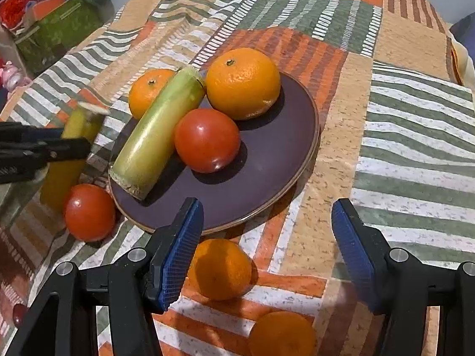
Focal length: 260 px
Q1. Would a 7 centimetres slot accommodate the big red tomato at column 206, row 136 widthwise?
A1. Yes.

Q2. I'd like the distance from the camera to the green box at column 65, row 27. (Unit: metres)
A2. That's 1.020 metres.

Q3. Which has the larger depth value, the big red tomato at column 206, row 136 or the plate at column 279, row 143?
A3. The plate is further away.

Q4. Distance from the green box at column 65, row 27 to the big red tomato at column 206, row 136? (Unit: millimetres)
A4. Looks like 1490 millimetres.

